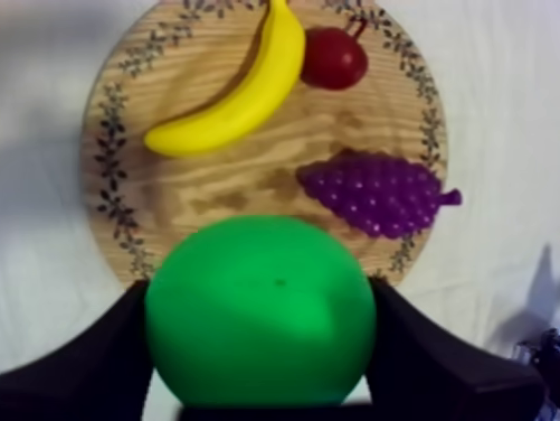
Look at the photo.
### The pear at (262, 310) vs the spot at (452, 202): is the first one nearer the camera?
yes

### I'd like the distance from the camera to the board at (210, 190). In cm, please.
35.0 cm

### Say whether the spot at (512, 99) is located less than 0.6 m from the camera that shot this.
yes

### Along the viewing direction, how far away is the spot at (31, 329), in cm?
32.5 cm

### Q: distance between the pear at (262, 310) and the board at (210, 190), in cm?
25.3 cm

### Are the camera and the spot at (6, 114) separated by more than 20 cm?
yes

